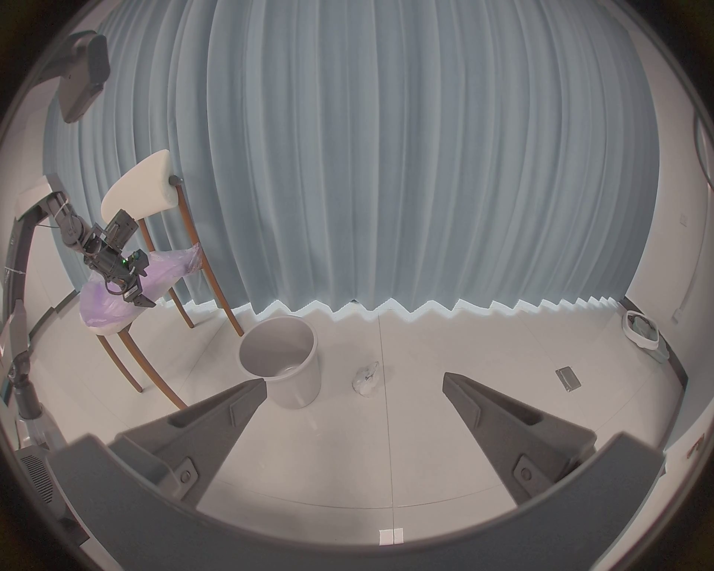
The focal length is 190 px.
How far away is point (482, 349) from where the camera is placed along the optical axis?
0.648 meters

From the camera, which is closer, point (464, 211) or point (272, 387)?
point (272, 387)

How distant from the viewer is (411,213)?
674 millimetres

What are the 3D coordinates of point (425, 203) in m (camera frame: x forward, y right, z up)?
(0.614, 0.244, 0.286)

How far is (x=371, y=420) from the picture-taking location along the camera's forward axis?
0.486m

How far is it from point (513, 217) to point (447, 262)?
0.329 m

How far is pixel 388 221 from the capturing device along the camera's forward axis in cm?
67.9

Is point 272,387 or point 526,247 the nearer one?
point 272,387

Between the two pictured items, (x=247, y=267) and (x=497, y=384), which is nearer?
(x=497, y=384)

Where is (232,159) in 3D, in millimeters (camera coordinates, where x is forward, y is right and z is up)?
(556, -454, 468)

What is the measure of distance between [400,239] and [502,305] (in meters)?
0.654

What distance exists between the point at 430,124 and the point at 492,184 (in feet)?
1.002

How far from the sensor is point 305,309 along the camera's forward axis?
93.2 centimetres

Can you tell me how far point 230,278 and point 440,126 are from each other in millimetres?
1061

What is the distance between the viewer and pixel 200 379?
585mm

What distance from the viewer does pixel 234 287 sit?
34.60 inches

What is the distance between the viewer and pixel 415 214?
2.189 feet

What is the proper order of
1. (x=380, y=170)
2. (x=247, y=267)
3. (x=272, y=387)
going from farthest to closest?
(x=247, y=267), (x=380, y=170), (x=272, y=387)

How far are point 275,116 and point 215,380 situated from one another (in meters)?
0.976

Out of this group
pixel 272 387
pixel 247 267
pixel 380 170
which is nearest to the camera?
pixel 272 387

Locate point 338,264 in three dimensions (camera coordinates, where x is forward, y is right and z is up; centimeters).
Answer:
(77.3, -7.1, 8.9)

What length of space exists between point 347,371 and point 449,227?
2.119 feet

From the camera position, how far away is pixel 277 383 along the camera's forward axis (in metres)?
0.411
